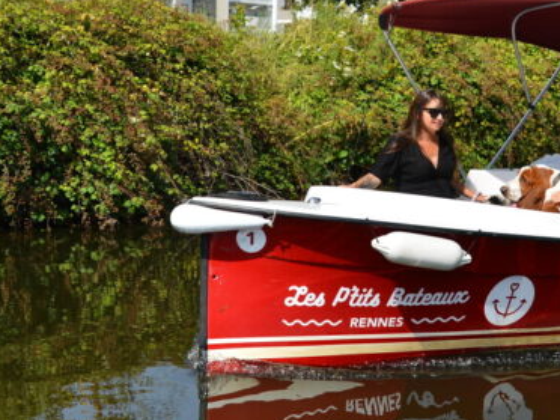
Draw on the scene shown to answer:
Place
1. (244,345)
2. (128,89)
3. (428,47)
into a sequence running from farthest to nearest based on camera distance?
(428,47) → (128,89) → (244,345)

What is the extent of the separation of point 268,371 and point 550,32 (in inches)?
153

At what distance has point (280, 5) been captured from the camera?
74.0 meters

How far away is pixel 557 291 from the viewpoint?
6538 millimetres

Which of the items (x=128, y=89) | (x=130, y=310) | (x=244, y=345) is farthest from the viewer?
(x=128, y=89)

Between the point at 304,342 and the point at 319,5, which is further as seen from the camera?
the point at 319,5

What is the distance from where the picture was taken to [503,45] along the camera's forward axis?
48.5ft

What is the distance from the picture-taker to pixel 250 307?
241 inches

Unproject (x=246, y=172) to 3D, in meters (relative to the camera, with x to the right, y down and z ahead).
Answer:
(-0.38, -0.44, 12.43)

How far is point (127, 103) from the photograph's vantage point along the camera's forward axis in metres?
11.2

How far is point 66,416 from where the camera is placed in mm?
5733

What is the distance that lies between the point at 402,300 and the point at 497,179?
6.66ft

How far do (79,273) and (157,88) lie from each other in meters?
2.88

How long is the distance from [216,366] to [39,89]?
526cm

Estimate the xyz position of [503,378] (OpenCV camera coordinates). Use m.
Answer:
(1.34, 1.01, 6.46)

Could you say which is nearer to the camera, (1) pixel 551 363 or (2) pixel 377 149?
(1) pixel 551 363

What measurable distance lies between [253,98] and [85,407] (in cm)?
717

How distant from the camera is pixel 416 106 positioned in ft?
23.5

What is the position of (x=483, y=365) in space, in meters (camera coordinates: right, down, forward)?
(1.26, 0.95, 6.63)

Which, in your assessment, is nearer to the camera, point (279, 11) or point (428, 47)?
point (428, 47)

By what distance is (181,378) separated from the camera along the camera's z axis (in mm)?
6414

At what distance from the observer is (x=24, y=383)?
20.7ft

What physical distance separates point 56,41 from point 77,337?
15.5 ft
